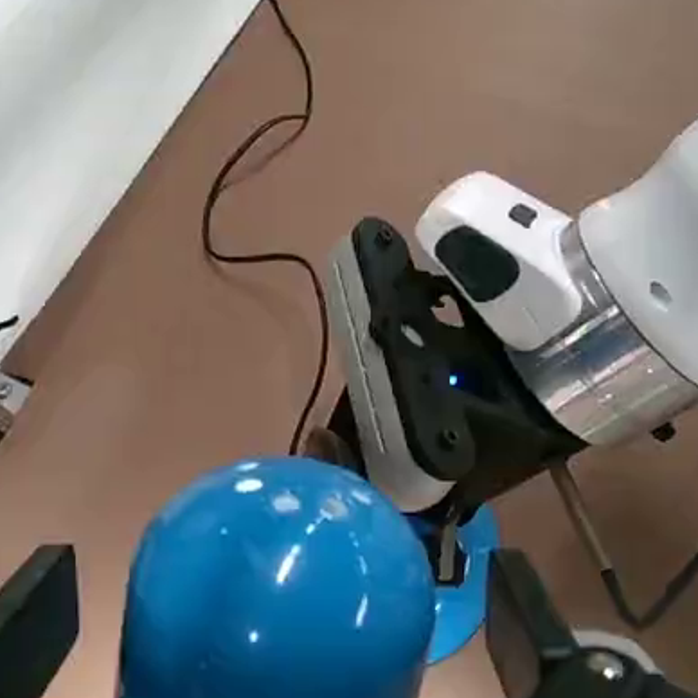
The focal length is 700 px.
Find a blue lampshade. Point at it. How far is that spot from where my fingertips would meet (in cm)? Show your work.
Where the fingertips would meet: at (286, 558), depth ≈ 15.6 cm
Blue lampshade: at (274, 608), depth ≈ 11.9 cm
Forward = object depth − fingertip depth = 11.9 − 15.6 = -3.7 cm
Right of the fingertips ≈ 0.0 cm
Down from the fingertips ≈ -0.3 cm
Straight-line distance = √(forward² + right² + down²) = √((-3.7)² + 0.0² + (-0.3)²) = 3.7 cm
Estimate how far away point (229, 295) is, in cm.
52.3
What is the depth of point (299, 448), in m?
0.467
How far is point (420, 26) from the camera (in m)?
0.658
